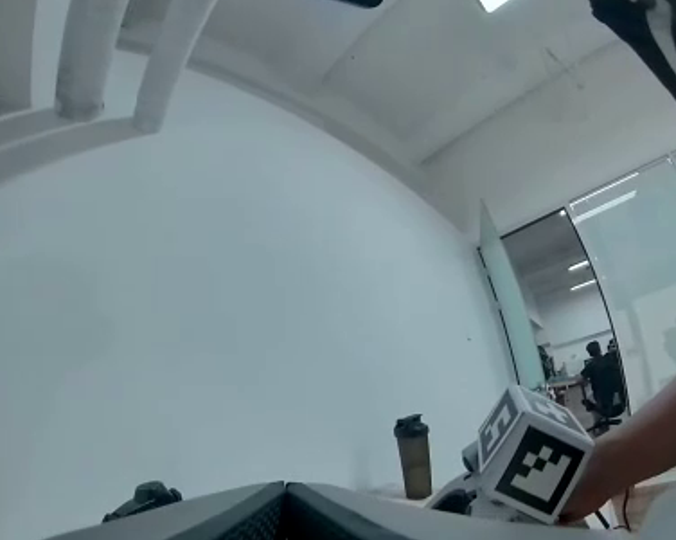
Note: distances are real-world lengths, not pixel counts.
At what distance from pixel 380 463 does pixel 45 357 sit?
961 mm

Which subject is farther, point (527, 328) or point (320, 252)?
point (527, 328)

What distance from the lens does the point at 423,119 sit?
285.3 centimetres

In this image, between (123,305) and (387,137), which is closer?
(123,305)

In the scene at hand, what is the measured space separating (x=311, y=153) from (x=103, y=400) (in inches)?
51.61

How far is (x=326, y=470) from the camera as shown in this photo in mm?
606

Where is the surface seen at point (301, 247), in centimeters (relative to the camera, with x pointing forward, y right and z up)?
(95.0, -12.6, 8.0)

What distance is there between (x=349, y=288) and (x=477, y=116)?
9.777 feet

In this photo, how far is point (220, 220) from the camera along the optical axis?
0.770 m

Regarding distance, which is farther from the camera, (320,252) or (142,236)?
(320,252)

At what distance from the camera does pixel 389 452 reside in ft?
2.597

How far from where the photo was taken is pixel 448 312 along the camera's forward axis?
1614 millimetres

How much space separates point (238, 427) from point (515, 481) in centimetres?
56.0

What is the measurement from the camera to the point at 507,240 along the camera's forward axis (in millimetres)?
2898

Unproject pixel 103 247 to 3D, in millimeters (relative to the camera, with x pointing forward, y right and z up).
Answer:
(501, -530, 82)

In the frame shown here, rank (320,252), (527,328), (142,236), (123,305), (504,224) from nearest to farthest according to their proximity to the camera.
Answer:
(123,305) → (142,236) → (320,252) → (527,328) → (504,224)

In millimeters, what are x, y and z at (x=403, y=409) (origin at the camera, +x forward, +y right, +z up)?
(938, 265, -516)

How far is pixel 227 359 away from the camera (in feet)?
1.910

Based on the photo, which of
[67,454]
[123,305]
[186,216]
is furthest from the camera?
[186,216]

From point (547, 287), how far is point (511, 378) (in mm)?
1152

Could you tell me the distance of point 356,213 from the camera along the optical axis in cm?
134.3

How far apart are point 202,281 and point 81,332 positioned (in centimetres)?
30.7

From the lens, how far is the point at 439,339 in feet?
4.523
